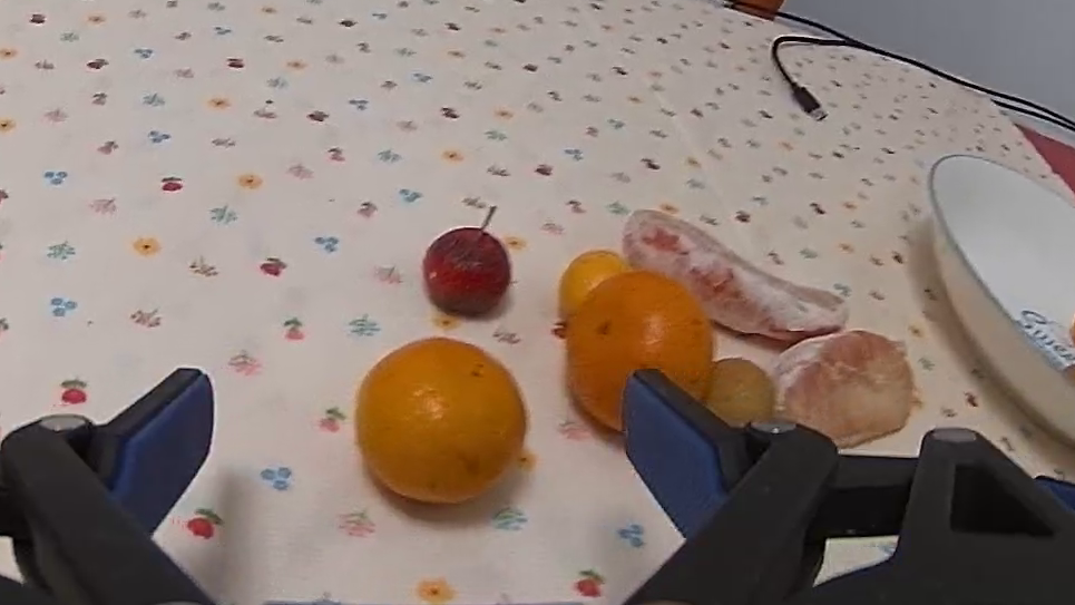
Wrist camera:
1. Pulled directly away from the camera, would the orange at column 439, row 409 lead the way ahead of the peeled pomelo segment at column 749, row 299?
1. yes
2. no
2.
2. Would a gripper entering from the right border of the photo reach the peeled pomelo segment sooner than one entering from the left border?
1. yes
2. no
1.
3. Were the orange at column 439, row 409 and the peeled pomelo segment swapped, would the camera then see the peeled pomelo segment to the right or left of the orange at column 439, row 409?
1. left
2. right
1.
4. If this were one lens of a stereo pair, which would show the smaller disparity between left and right images: the peeled pomelo segment or the orange at column 439, row 409?
1. the peeled pomelo segment
2. the orange
1.
